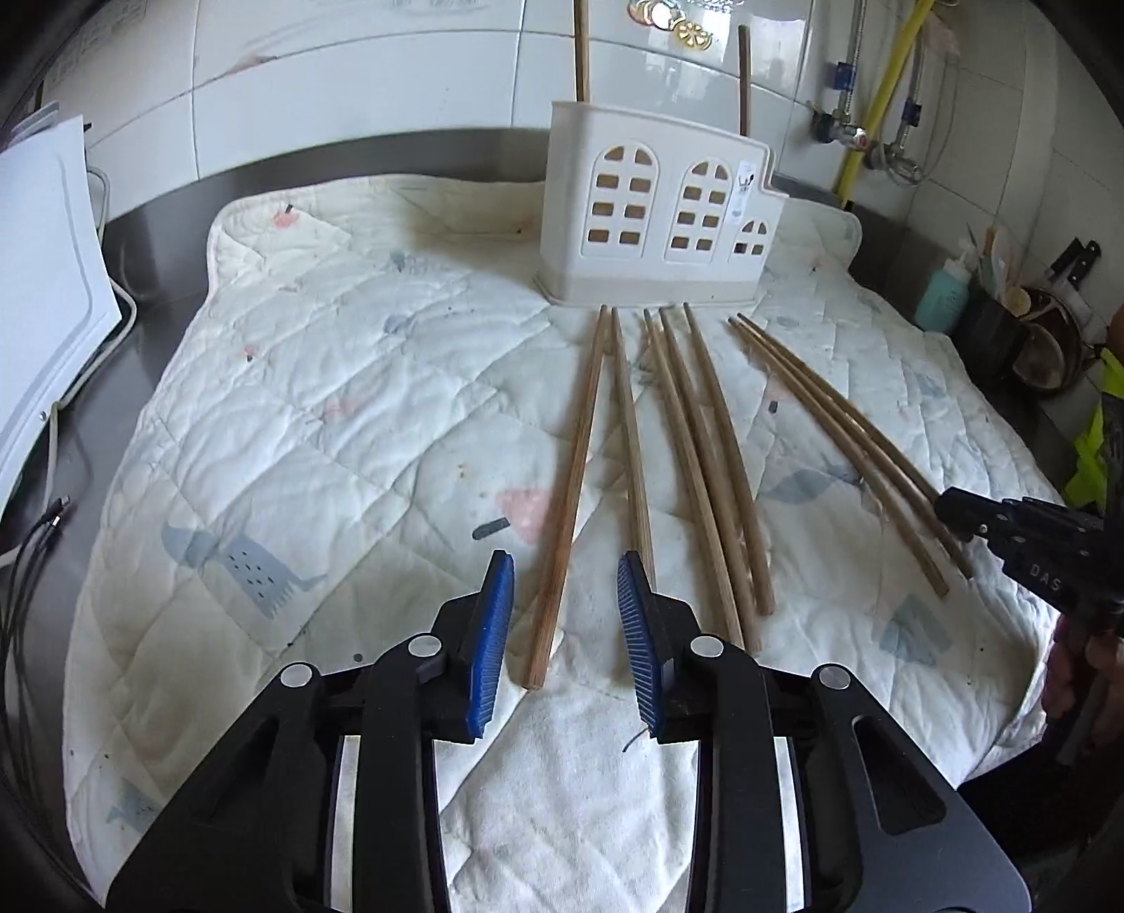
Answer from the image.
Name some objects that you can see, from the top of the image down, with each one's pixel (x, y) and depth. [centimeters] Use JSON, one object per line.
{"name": "white plastic utensil holder", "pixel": [639, 207], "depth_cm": 24.8}
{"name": "white quilted pad", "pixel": [371, 395], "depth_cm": 20.4}
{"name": "wooden chopstick", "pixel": [830, 399], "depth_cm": 24.5}
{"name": "wooden chopstick", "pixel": [681, 434], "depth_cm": 20.3}
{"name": "wooden chopstick", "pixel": [854, 454], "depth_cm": 21.1}
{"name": "wooden chopstick", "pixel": [639, 510], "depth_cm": 16.9}
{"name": "wooden chopstick", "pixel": [763, 591], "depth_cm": 14.8}

